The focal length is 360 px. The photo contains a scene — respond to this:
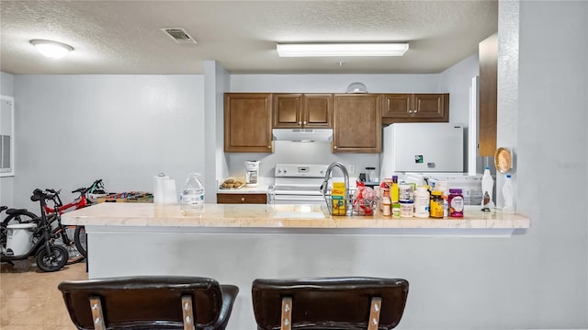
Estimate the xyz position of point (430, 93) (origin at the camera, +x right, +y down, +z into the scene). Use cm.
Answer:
(180, -95, 474)

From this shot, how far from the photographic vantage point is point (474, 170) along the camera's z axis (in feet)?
11.3

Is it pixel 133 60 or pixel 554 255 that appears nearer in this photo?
pixel 554 255

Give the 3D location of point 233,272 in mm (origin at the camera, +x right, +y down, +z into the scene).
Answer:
(-326, 582, 1942)

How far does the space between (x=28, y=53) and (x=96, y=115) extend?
48.4 inches

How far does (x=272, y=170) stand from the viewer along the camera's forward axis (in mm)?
5008

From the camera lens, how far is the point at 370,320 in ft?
3.61

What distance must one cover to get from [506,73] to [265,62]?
9.07ft

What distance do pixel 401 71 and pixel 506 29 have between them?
268 cm

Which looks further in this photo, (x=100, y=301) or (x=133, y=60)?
(x=133, y=60)

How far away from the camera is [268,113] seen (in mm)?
4578

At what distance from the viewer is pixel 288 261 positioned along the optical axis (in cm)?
194

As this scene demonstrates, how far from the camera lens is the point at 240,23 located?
2957mm

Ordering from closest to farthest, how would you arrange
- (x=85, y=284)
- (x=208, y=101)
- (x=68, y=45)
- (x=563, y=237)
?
(x=85, y=284), (x=563, y=237), (x=68, y=45), (x=208, y=101)

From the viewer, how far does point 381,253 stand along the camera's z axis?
193cm

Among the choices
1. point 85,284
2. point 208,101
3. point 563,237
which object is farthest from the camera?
point 208,101

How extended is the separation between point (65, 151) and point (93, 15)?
9.59 feet

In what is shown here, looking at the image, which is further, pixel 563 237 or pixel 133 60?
pixel 133 60

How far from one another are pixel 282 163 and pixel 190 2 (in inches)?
108

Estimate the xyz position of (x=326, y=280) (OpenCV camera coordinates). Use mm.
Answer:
(98, 347, 1076)

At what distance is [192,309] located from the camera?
43.3 inches

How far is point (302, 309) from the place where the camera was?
1.09 metres

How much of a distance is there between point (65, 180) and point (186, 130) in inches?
72.2
